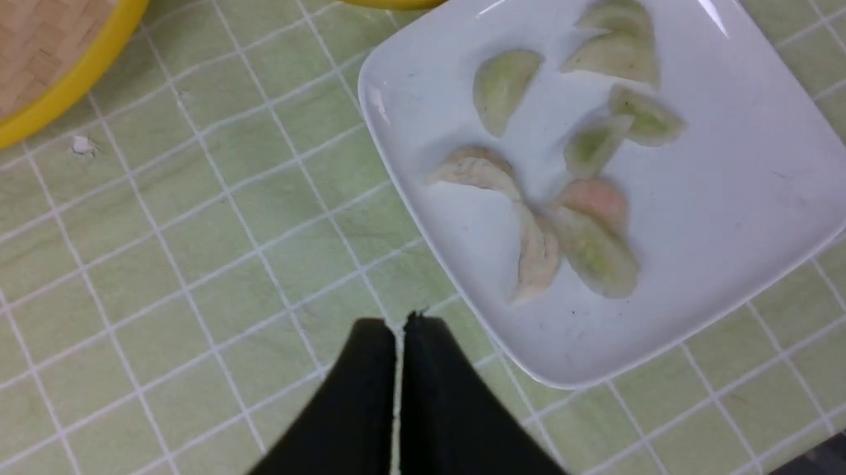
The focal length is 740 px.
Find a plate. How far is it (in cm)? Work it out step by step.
Location: (744, 193)
Edges: (435, 254), (766, 41)
Apparent size = √((766 - 435)² + (254 - 41)²) = 394 px
Real size ≈ 23.9 cm
Distance = focal length · real size / apparent size = 740 · 23.9 / 394 = 44.9 cm
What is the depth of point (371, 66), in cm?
44.1
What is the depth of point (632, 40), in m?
0.451
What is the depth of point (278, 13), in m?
0.477
